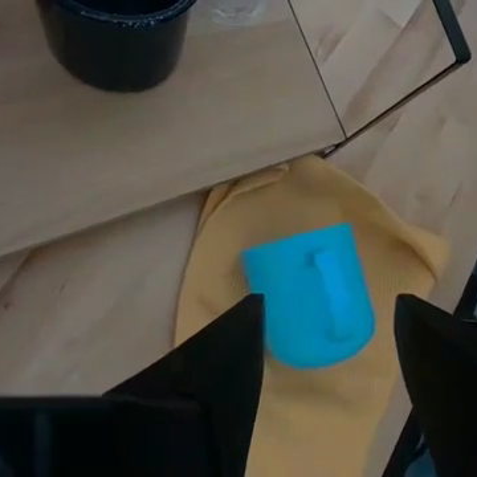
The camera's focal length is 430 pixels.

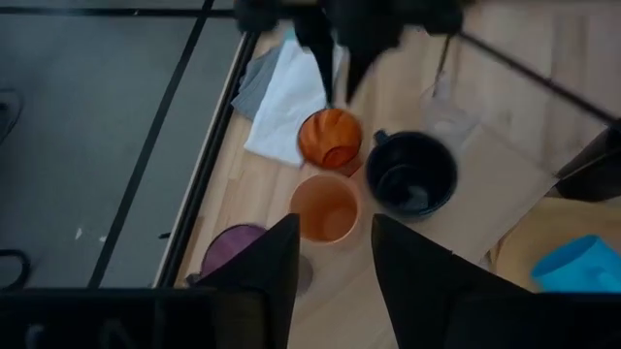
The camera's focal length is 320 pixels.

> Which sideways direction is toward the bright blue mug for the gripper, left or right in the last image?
right
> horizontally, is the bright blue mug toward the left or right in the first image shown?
right
